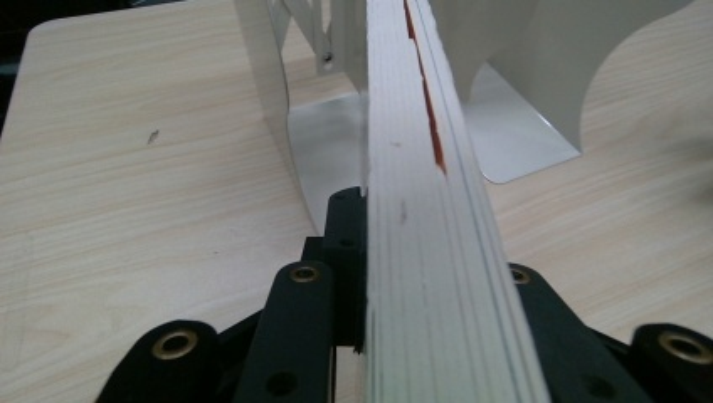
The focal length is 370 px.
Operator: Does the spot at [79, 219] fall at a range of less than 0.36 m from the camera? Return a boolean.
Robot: True
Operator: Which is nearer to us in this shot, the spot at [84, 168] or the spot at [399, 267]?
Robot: The spot at [399, 267].
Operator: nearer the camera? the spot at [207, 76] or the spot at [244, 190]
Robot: The spot at [244, 190].
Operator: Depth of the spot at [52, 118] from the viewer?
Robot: 0.296 m.
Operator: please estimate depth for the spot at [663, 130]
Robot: 0.306 m.
